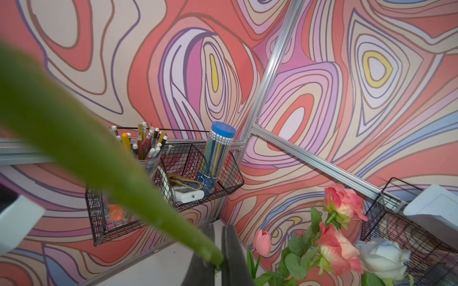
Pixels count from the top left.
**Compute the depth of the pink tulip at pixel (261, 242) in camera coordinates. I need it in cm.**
33.8

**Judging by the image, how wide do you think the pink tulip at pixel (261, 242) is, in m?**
0.039

